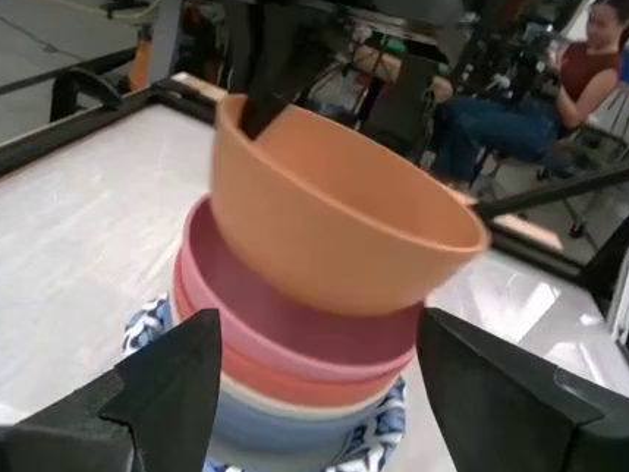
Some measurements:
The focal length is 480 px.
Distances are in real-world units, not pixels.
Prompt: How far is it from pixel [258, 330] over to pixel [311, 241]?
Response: 5.4 cm

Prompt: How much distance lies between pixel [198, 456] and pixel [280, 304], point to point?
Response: 13.6 cm

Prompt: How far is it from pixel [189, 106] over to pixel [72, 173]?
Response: 28.6 cm

